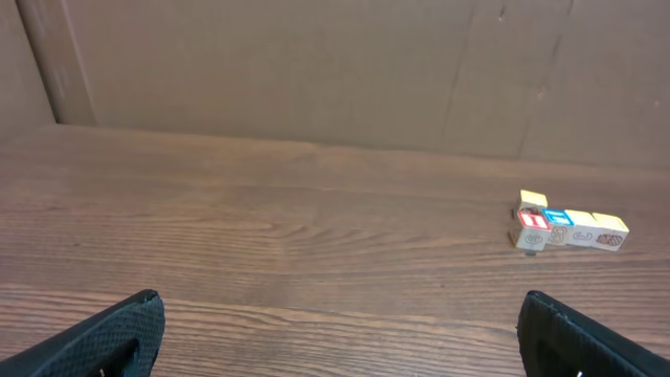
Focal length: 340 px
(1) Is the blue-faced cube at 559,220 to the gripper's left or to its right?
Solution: right
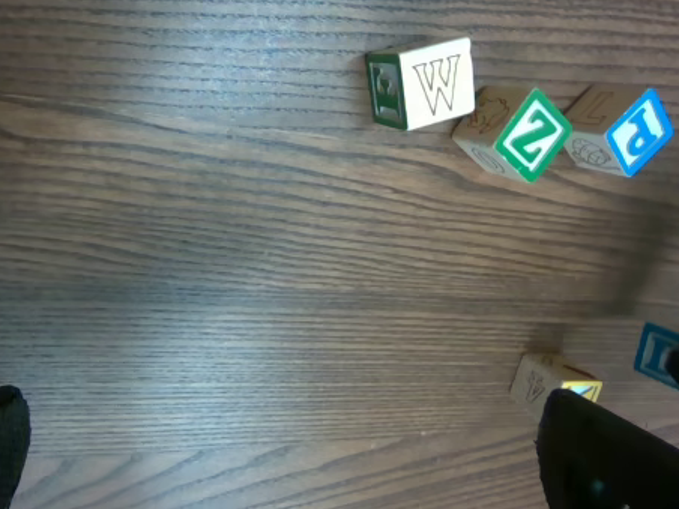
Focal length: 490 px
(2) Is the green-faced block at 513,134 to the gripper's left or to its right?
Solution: right
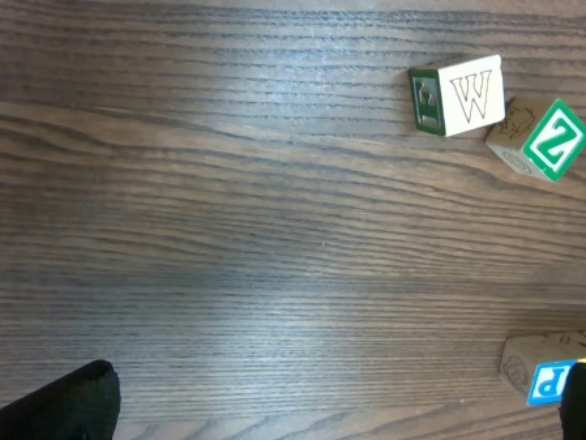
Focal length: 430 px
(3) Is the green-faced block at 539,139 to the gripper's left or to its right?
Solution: right
